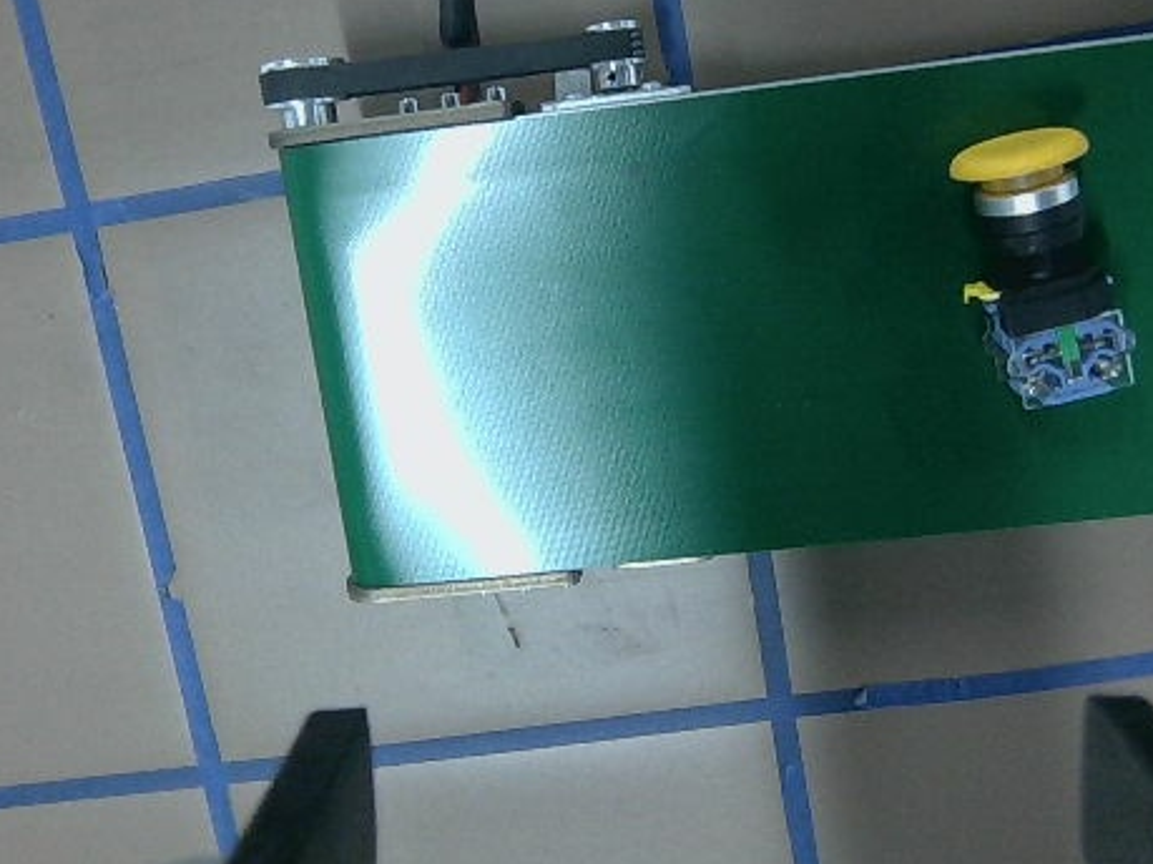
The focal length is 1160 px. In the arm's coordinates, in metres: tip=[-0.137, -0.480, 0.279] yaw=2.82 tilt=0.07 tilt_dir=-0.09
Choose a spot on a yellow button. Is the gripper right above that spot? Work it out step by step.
Yellow button: pixel (1018, 154)
Where the gripper would land: (713, 401)
Offset right in the picture ~ 0.091 m
Offset up in the picture ~ 0.077 m
Picture right, in the arm's axes = (cos(yaw), sin(yaw)) = (cos(2.82), sin(2.82)) = (-0.949, 0.316)
Picture up, in the arm's axes = (-sin(yaw), cos(yaw)) = (-0.316, -0.949)
Move = offset right * picture right + offset up * picture up = 0.091 * (-0.949, 0.316) + 0.077 * (-0.316, -0.949) = (-0.111, -0.044) m
New position = tip + move = (-0.137, -0.480) + (-0.111, -0.044) = (-0.248, -0.524) m
Length of the move = sqrt((-0.111)**2 + (-0.044)**2) = 0.119 m
Lined up (within 0.02 m)? 0.119 >= 0.02, so no
